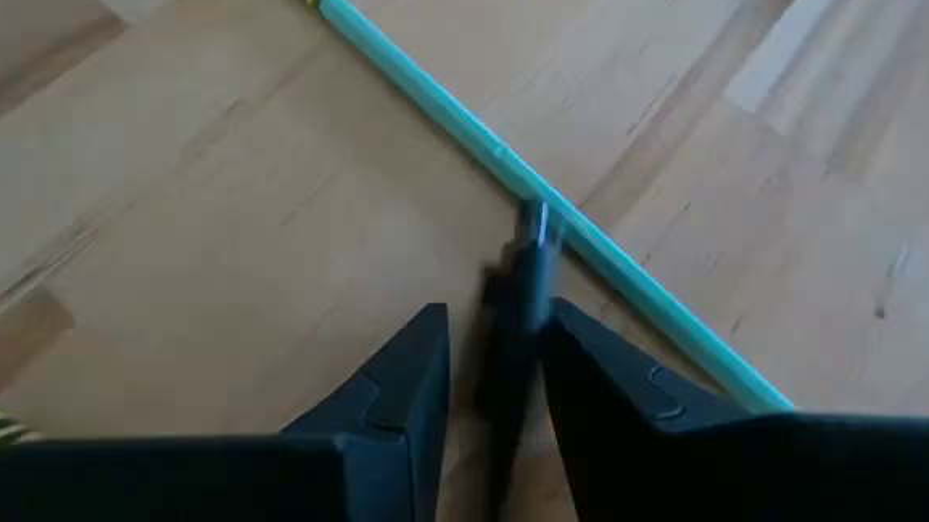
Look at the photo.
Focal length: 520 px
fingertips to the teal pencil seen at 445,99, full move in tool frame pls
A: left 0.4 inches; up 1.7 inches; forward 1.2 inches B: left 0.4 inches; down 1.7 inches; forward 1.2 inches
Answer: A: left 0.4 inches; up 1.7 inches; forward 1.2 inches
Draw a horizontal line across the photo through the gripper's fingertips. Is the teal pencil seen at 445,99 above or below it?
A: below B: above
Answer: B: above
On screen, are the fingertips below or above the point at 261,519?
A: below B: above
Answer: B: above
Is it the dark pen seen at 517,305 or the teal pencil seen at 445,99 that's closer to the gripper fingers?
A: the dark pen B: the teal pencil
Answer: A: the dark pen
